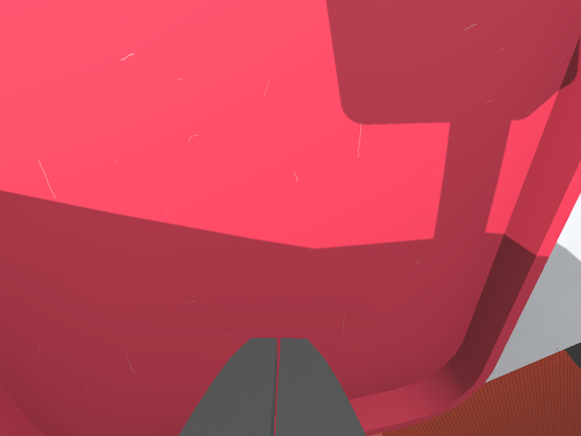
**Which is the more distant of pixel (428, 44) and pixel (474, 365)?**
pixel (474, 365)

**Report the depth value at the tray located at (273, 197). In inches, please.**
4.6 inches

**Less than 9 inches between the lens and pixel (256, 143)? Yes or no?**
yes

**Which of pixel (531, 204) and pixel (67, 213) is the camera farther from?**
pixel (531, 204)

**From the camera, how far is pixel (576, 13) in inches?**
4.0 inches

